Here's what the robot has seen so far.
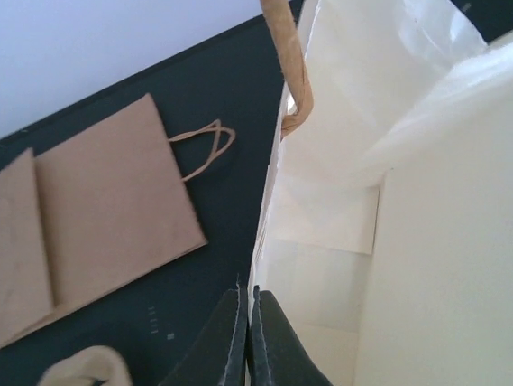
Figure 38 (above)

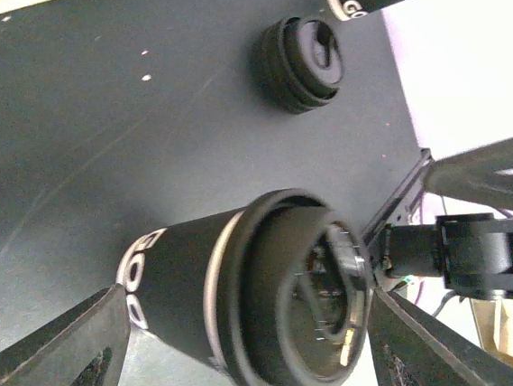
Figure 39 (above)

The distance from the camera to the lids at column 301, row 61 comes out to 303 mm.
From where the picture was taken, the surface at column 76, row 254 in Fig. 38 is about 453 mm away.
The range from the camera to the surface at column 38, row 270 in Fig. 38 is 435 mm.
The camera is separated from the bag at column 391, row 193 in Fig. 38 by 223 mm.
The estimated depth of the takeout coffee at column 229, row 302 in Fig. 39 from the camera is 119 mm.
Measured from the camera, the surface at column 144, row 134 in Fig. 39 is 225 mm away.
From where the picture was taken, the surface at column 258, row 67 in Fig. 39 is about 319 mm away.
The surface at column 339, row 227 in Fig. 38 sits 229 mm from the camera.
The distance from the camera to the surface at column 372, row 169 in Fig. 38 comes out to 226 mm.
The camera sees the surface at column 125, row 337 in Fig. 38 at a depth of 409 mm.
